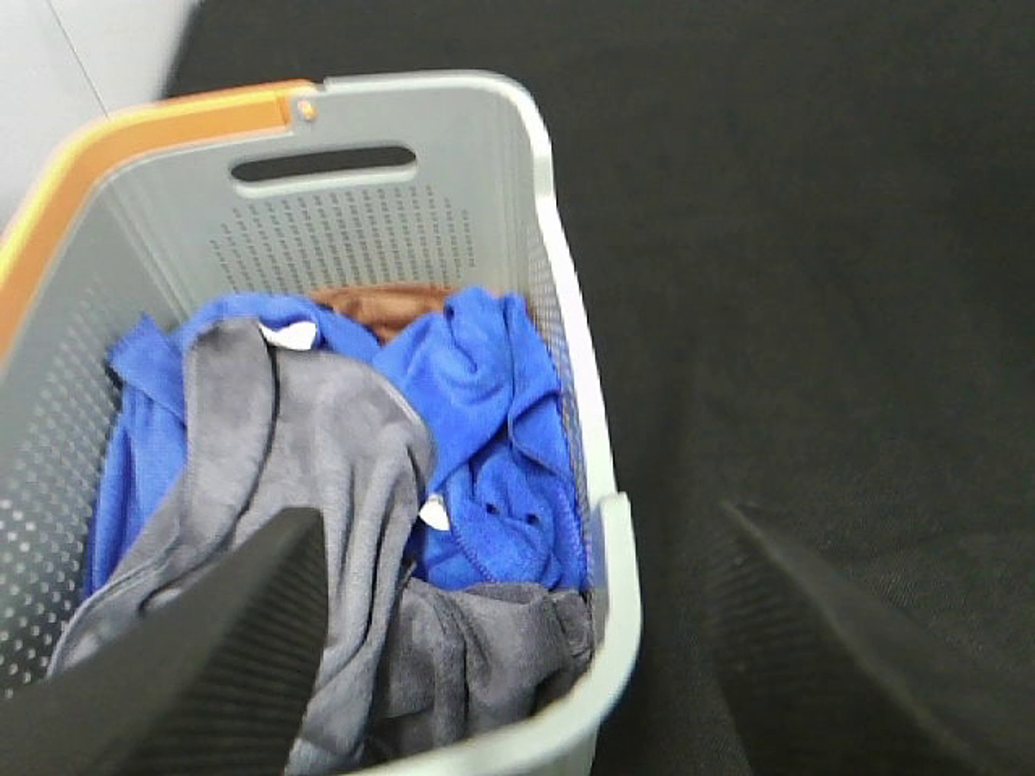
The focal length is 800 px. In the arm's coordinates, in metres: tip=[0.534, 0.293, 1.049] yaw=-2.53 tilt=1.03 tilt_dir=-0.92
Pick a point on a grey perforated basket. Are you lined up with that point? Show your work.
Grey perforated basket: pixel (570, 324)
Going straight down, the gripper lands at: (532, 758)
Error right in the picture ≈ 0.018 m
Error up in the picture ≈ 0.186 m
Picture right, in the arm's axes = (cos(yaw), sin(yaw)) = (cos(-2.53), sin(-2.53)) = (-0.819, -0.574)
Picture up, in the arm's axes = (-sin(yaw), cos(yaw)) = (0.574, -0.819)
Move = error right · picture right + error up · picture up = 0.018 · (-0.819, -0.574) + 0.186 · (0.574, -0.819) = (0.092, -0.163) m
New position = tip + move = (0.534, 0.293) + (0.092, -0.163) = (0.626, 0.130) m
Distance to move = √(0.092² + (-0.163)²) = 0.187 m
Lined up (within 0.02 m)? 0.187 ≥ 0.02, so no
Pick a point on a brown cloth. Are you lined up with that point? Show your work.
Brown cloth: pixel (385, 304)
Going straight down, the gripper lands at: (532, 758)
Error right in the picture ≈ -0.101 m
Error up in the picture ≈ 0.316 m
Picture right, in the arm's axes = (cos(yaw), sin(yaw)) = (cos(-2.53), sin(-2.53)) = (-0.819, -0.574)
Picture up, in the arm's axes = (-sin(yaw), cos(yaw)) = (0.574, -0.819)
Move = error right · picture right + error up · picture up = -0.101 · (-0.819, -0.574) + 0.316 · (0.574, -0.819) = (0.264, -0.201) m
New position = tip + move = (0.534, 0.293) + (0.264, -0.201) = (0.798, 0.092) m
Distance to move = √(0.264² + (-0.201)²) = 0.332 m
Lined up (within 0.02 m)? 0.332 ≥ 0.02, so no
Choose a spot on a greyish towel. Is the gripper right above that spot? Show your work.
Greyish towel: pixel (324, 468)
Going straight down, the gripper lands at: (532, 758)
Error right in the picture ≈ -0.107 m
Error up in the picture ≈ 0.156 m
Picture right, in the arm's axes = (cos(yaw), sin(yaw)) = (cos(-2.53), sin(-2.53)) = (-0.819, -0.574)
Picture up, in the arm's axes = (-sin(yaw), cos(yaw)) = (0.574, -0.819)
Move = error right · picture right + error up · picture up = -0.107 · (-0.819, -0.574) + 0.156 · (0.574, -0.819) = (0.177, -0.066) m
New position = tip + move = (0.534, 0.293) + (0.177, -0.066) = (0.711, 0.227) m
Distance to move = √(0.177² + (-0.066)²) = 0.189 m
Lined up (within 0.02 m)? 0.189 ≥ 0.02, so no
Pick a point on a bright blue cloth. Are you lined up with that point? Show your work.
Bright blue cloth: pixel (484, 422)
Going straight down, the gripper lands at: (532, 758)
Error right in the picture ≈ -0.027 m
Error up in the picture ≈ 0.193 m
Picture right, in the arm's axes = (cos(yaw), sin(yaw)) = (cos(-2.53), sin(-2.53)) = (-0.819, -0.574)
Picture up, in the arm's axes = (-sin(yaw), cos(yaw)) = (0.574, -0.819)
Move = error right · picture right + error up · picture up = -0.027 · (-0.819, -0.574) + 0.193 · (0.574, -0.819) = (0.133, -0.143) m
New position = tip + move = (0.534, 0.293) + (0.133, -0.143) = (0.667, 0.150) m
Distance to move = √(0.133² + (-0.143)²) = 0.195 m
Lined up (within 0.02 m)? 0.195 ≥ 0.02, so no
